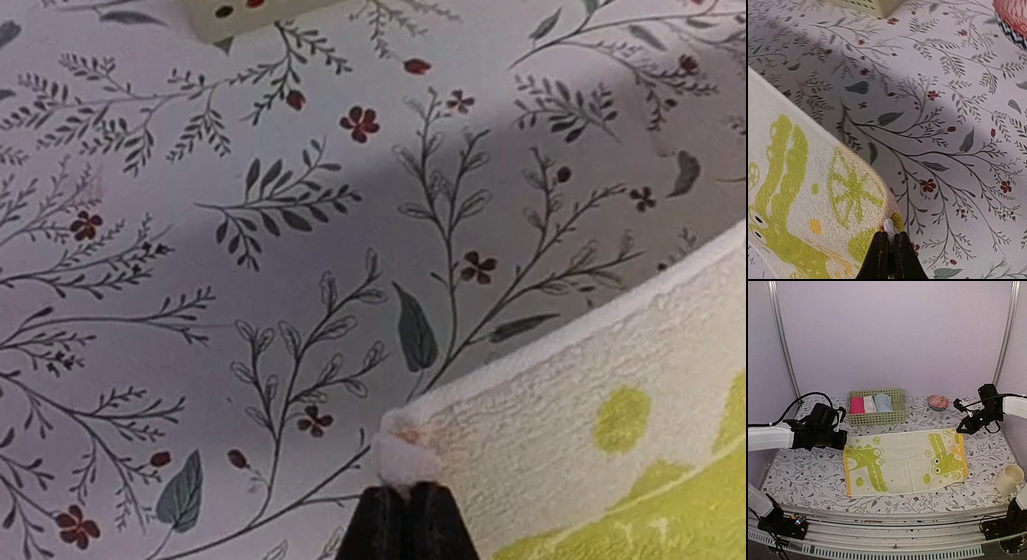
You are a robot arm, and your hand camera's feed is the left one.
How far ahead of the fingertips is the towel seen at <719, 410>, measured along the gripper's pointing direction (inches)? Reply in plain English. 1.6 inches from the fingertips.
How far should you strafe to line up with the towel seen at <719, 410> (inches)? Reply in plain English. 3.4 inches right or so.
